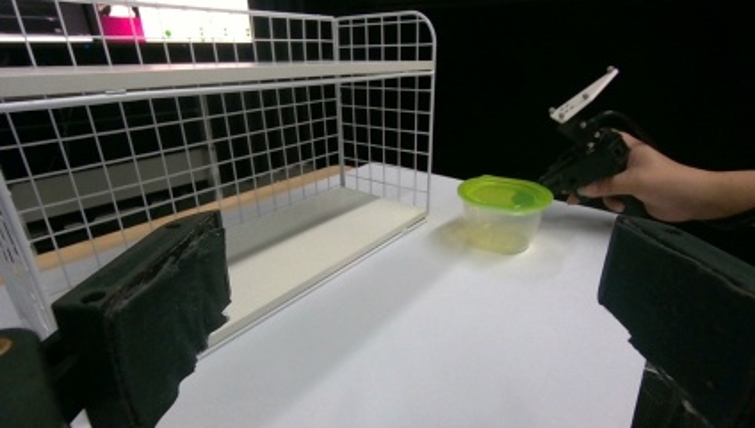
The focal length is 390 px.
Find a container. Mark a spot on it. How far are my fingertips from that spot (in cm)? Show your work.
Where the fingertips would meet: pixel (410, 239), depth: about 11.4 cm
Container: pixel (504, 213), depth: about 39.5 cm
Forward = object depth - fingertip depth = 39.5 - 11.4 = 28.1 cm
Right of the fingertips: about 12.0 cm
Down from the fingertips: about -0.9 cm
Distance = sqrt(forward^2 + right^2 + down^2) = sqrt(28.1^2 + 12.0^2 + (-0.9)^2) = 30.6 cm
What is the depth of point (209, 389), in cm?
26.1
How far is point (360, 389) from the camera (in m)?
0.263
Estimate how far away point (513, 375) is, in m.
0.274
